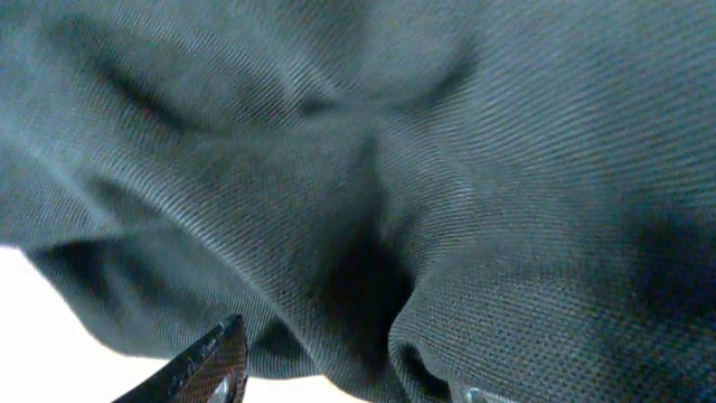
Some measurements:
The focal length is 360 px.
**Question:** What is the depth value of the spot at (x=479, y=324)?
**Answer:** 7.5 centimetres

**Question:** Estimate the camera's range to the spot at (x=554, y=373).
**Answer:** 6.2 centimetres

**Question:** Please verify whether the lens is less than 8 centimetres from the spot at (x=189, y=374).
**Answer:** yep

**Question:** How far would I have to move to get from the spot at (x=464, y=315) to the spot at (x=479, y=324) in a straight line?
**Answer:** 0.4 centimetres

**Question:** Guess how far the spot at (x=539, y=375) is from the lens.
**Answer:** 6.2 centimetres

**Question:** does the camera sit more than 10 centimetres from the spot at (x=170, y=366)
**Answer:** nope

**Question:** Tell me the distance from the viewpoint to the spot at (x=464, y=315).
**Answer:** 7.8 centimetres

